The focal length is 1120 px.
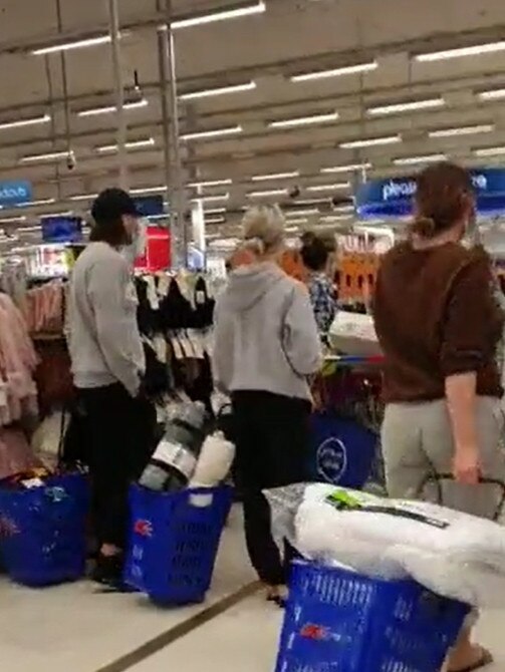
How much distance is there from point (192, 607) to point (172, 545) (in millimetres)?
271

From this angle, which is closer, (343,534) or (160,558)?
(343,534)

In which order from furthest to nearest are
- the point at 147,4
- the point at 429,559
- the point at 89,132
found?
the point at 89,132 → the point at 147,4 → the point at 429,559

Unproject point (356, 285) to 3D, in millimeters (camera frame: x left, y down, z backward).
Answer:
(-563, -273, -6031)

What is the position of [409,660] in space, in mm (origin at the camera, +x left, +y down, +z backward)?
(-341, 708, -2439)

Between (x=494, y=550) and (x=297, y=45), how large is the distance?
494 inches

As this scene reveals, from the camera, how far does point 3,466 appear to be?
477cm

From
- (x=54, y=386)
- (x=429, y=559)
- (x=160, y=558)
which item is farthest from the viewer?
(x=54, y=386)

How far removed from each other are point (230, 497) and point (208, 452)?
23 cm

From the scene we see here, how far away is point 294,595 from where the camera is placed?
8.18ft

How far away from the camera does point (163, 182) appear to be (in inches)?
922

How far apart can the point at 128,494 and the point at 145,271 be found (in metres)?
1.68

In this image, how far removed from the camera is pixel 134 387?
173 inches

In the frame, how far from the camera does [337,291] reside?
20.0ft

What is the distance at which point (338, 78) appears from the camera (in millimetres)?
16594

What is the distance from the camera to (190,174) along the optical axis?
71.5 feet

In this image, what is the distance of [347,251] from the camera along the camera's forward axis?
618 centimetres

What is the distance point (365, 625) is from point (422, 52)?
9760mm

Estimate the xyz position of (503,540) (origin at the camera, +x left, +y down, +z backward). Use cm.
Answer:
(-54, 44, -241)

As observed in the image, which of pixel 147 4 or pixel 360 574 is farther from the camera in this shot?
pixel 147 4

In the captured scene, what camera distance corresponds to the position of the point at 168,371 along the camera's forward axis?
17.4 ft

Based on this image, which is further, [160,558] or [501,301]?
[160,558]

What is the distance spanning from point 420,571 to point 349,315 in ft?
9.69
